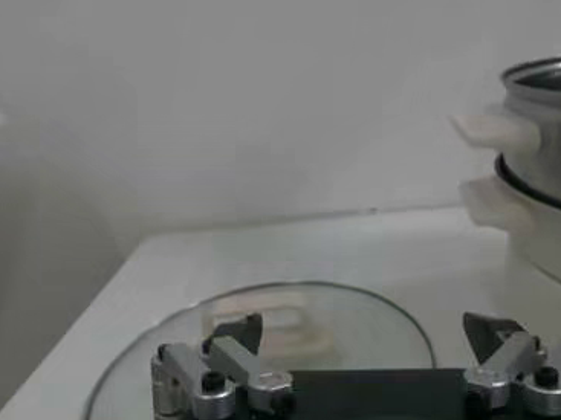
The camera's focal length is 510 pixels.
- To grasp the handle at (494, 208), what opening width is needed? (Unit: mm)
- 32 mm.
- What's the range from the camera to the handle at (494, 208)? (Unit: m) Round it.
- 0.36 m.
